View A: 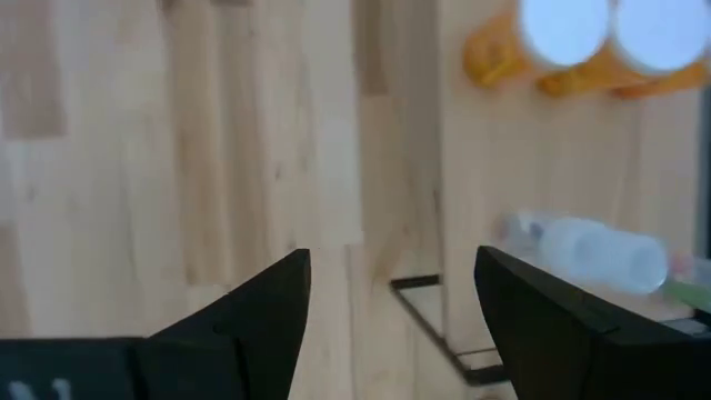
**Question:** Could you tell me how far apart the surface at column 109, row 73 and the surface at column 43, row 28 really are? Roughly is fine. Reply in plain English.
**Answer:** From the surface at column 109, row 73 to the surface at column 43, row 28 it is 6 cm.

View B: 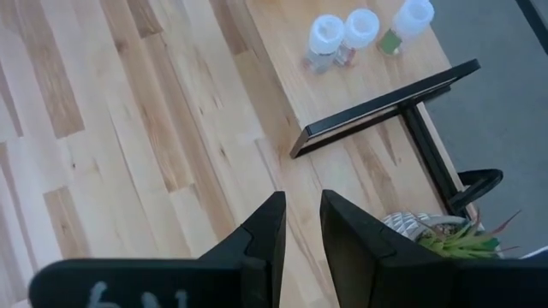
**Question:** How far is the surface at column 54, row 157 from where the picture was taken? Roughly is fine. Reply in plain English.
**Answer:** In camera coordinates, the surface at column 54, row 157 has a depth of 43 cm.

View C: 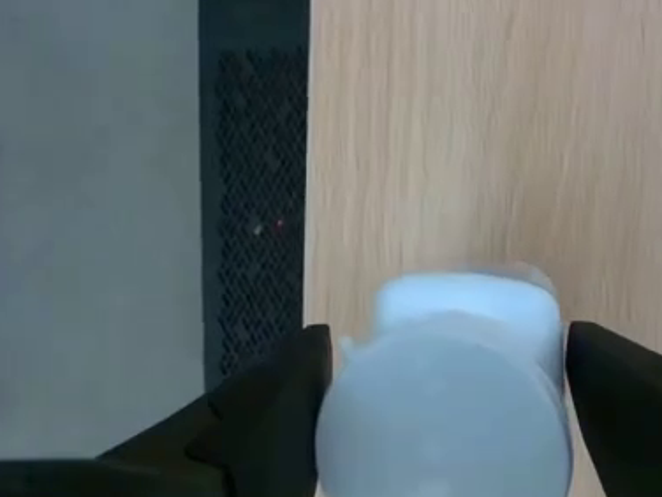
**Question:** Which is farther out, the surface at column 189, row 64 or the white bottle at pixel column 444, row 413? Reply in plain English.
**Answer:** Between the surface at column 189, row 64 and the white bottle at pixel column 444, row 413, the greater distance from the camera belongs to the surface at column 189, row 64.

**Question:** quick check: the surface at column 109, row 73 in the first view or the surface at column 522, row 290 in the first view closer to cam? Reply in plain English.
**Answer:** From the camera's viewpoint, the closer of the surface at column 109, row 73 in the first view and the surface at column 522, row 290 in the first view is the surface at column 522, row 290 in the first view.

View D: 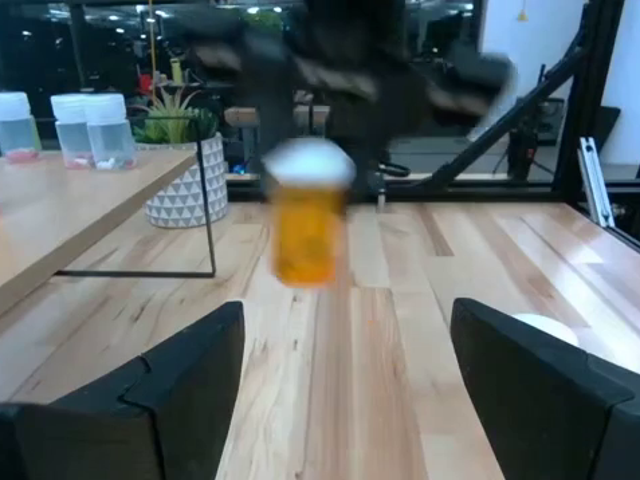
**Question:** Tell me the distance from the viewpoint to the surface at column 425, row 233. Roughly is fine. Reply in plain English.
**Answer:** In camera coordinates, the surface at column 425, row 233 has a depth of 62 cm.

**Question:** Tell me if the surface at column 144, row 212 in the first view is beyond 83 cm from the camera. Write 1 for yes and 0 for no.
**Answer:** 0

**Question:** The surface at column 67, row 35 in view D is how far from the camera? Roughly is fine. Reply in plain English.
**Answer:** In camera coordinates, the surface at column 67, row 35 in view D has a depth of 326 cm.

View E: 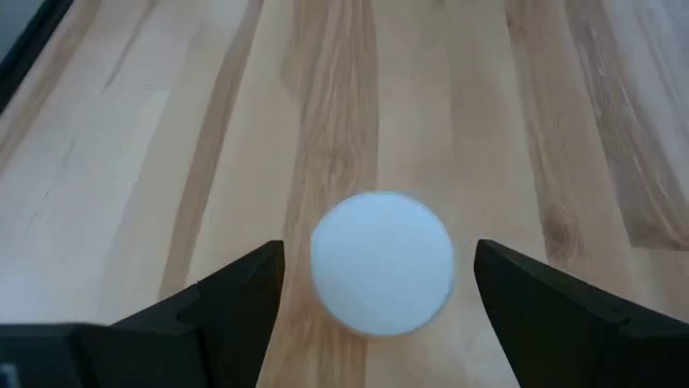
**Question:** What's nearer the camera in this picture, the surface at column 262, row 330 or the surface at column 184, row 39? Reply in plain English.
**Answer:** Of the surface at column 262, row 330 and the surface at column 184, row 39, the one in front from the camera's view is the surface at column 262, row 330.

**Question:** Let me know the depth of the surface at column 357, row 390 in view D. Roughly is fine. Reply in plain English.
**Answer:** The z-distance from the camera to the surface at column 357, row 390 in view D is 33 cm.

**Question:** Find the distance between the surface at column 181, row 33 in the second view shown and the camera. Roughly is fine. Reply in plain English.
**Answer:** The estimated depth of the surface at column 181, row 33 in the second view shown from the camera is 47 cm.

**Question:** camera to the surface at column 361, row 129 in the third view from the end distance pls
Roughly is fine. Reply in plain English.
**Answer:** The estimated depth of the surface at column 361, row 129 in the third view from the end from the camera is 17 cm.

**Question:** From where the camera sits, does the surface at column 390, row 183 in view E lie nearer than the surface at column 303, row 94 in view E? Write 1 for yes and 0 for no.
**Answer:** 1

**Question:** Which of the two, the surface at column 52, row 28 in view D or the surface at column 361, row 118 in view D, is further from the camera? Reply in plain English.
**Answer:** Between the surface at column 361, row 118 in view D and the surface at column 52, row 28 in view D, the one that lies farther from the camera is the surface at column 52, row 28 in view D.

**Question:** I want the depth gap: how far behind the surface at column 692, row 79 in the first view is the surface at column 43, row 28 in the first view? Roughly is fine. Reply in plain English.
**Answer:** Along the viewing axis, the surface at column 43, row 28 in the first view lies beyond the surface at column 692, row 79 in the first view by 10 cm.

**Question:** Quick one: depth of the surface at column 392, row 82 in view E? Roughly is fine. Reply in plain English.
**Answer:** In camera coordinates, the surface at column 392, row 82 in view E has a depth of 23 cm.

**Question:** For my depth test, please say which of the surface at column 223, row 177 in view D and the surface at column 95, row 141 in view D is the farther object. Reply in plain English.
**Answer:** Of the surface at column 223, row 177 in view D and the surface at column 95, row 141 in view D, the camera is farther from the surface at column 223, row 177 in view D.

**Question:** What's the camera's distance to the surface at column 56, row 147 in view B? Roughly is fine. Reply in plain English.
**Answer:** The camera sees the surface at column 56, row 147 in view B at a depth of 44 cm.

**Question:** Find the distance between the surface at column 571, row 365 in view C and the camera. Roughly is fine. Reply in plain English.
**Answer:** From where the picture was taken, the surface at column 571, row 365 in view C is about 10 cm away.

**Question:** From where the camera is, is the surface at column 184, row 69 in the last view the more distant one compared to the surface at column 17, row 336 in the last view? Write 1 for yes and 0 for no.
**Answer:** 1

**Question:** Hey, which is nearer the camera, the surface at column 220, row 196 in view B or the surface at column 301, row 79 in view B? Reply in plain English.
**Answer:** Checking the surface at column 220, row 196 in view B against the surface at column 301, row 79 in view B, the one with less depth is the surface at column 301, row 79 in view B.

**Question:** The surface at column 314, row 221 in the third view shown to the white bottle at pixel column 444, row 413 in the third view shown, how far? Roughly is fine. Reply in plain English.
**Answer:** The surface at column 314, row 221 in the third view shown and the white bottle at pixel column 444, row 413 in the third view shown are 11 cm apart.

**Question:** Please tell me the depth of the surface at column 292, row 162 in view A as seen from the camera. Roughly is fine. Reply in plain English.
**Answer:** The surface at column 292, row 162 in view A is at a depth of 35 cm.

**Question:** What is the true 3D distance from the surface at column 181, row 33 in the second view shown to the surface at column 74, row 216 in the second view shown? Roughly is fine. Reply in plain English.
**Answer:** The estimated distance from the surface at column 74, row 216 in the second view shown to the surface at column 181, row 33 in the second view shown is 34 cm.

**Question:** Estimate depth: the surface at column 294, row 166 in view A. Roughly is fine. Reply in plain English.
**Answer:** The surface at column 294, row 166 in view A has a depth from the camera of 35 cm.

